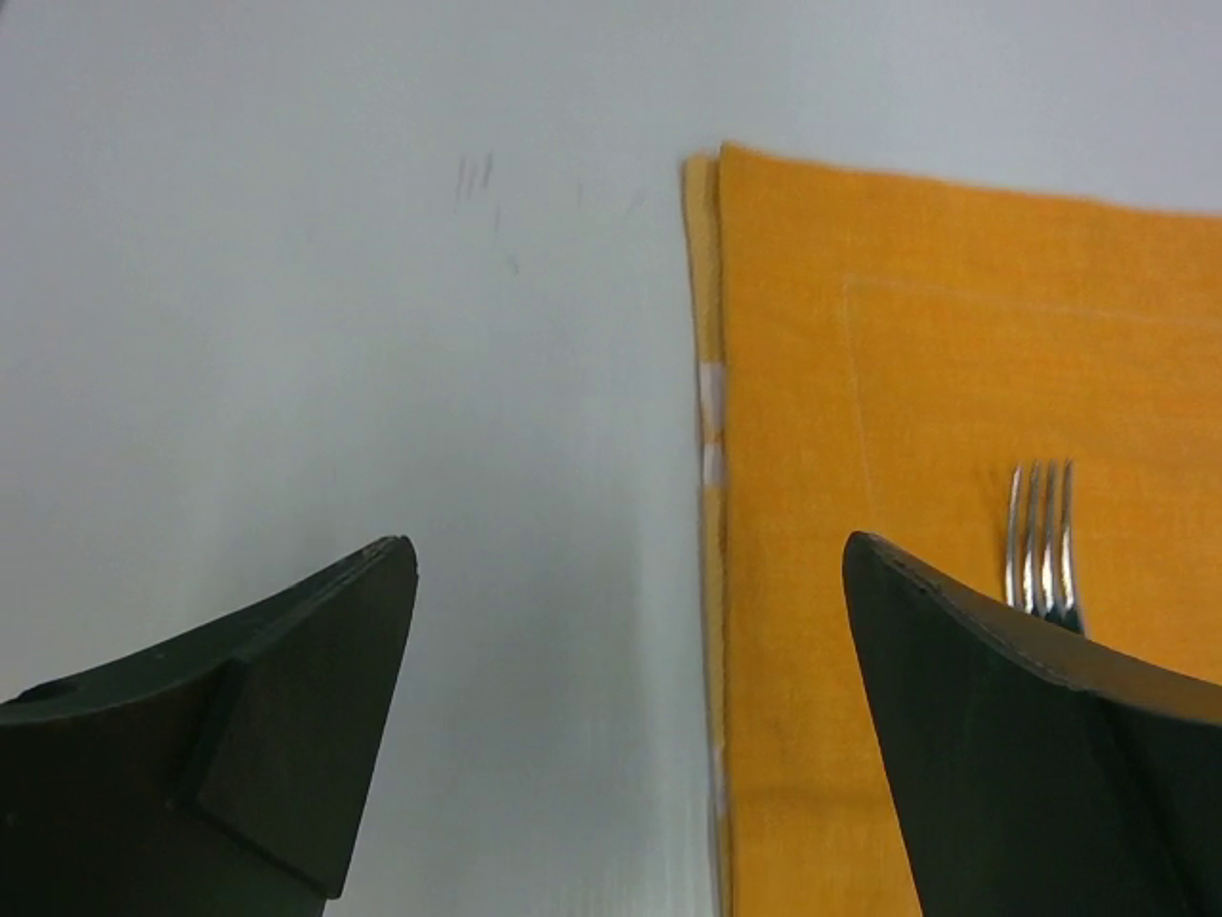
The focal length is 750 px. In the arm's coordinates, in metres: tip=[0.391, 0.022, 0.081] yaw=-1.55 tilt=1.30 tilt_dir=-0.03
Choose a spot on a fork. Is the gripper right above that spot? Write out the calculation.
Fork: pixel (1041, 577)
Where the gripper would land: (594, 622)
Offset right in the image ≈ 0.137 m
Offset up in the image ≈ 0.017 m
Image right, in the arm's axes = (cos(yaw), sin(yaw)) = (cos(-1.55), sin(-1.55)) = (0.021, -1.000)
Image up, in the arm's axes = (-sin(yaw), cos(yaw)) = (1.000, 0.021)
Move = offset right × image right + offset up × image up = 0.137 × (0.021, -1.000) + 0.017 × (1.000, 0.021) = (0.020, -0.137) m
Target = tip + move = (0.391, 0.022) + (0.020, -0.137) = (0.411, -0.115) m
Length of the move = √(0.020² + (-0.137)²) = 0.138 m
Lined up (within 0.02 m)? 0.138 ≥ 0.02, so no
